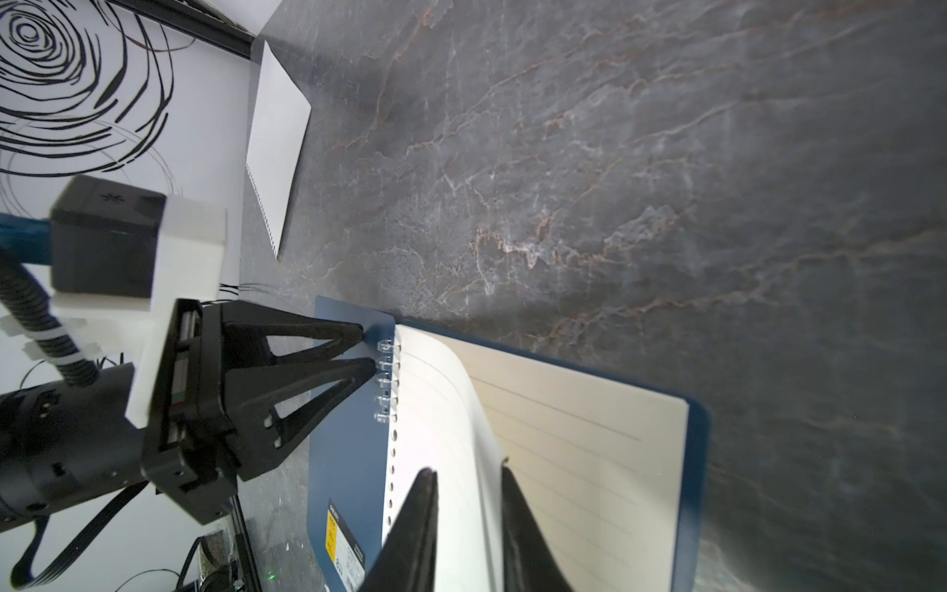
If the robot grabbed at the view's centre and missed the yellow label at (330, 523), which way should the next attempt move, left or right? -> Left.
Viewing the camera frame correctly, on which side of the gripper is the navy notebook at (603, 442), right or left? -> Right.
Of the navy notebook at (603, 442) or the yellow label at (330, 523), which one would someone be wrong to call the one on the left in this photo? -> The navy notebook.
Is the claim 'the navy notebook at (603, 442) is nearer the camera than the yellow label at (330, 523)' true? -> Yes.
